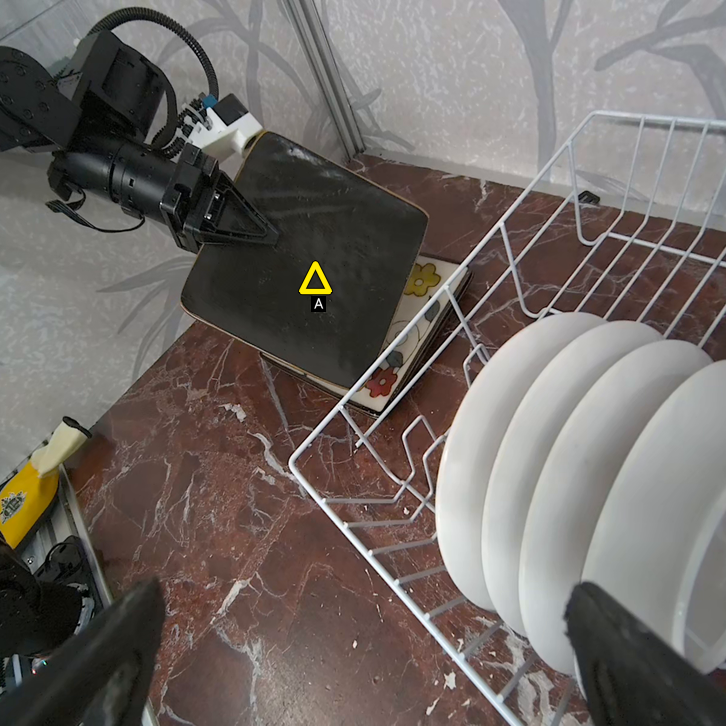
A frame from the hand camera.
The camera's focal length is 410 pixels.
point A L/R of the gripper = left
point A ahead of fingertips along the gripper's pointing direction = 361 mm
